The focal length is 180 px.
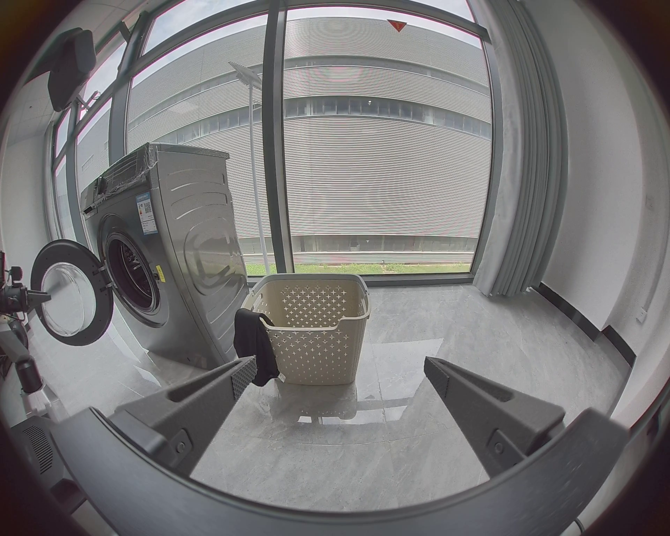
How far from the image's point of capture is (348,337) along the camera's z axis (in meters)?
0.48

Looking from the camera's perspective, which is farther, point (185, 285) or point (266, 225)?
point (266, 225)

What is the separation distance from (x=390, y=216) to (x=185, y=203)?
3.550 ft

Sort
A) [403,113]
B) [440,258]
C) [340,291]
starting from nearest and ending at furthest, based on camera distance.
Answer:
[340,291] < [403,113] < [440,258]

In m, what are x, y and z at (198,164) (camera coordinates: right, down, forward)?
(-0.455, -0.342, 0.459)

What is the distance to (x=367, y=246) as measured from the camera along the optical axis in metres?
1.23

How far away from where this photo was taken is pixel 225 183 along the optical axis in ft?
2.08

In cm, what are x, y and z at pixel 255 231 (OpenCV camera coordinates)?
(-52.8, -23.6, 113.7)

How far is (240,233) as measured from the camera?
1.15 metres

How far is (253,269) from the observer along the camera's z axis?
1273 mm

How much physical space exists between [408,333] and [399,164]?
975 millimetres

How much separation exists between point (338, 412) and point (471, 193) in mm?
1489

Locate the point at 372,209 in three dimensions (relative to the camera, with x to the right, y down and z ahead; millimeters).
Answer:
(234, -372, 1119)

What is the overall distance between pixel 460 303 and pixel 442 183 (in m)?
0.80

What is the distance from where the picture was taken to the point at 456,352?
69.8 centimetres

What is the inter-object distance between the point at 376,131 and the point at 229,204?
90.3 centimetres

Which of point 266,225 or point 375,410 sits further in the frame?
point 266,225

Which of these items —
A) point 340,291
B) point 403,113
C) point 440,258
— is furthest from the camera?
point 440,258

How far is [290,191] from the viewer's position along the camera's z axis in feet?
3.52

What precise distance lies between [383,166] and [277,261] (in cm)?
87.5

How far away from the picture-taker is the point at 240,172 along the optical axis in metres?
0.96

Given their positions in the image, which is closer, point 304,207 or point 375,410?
point 375,410

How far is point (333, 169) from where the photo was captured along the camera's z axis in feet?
3.32
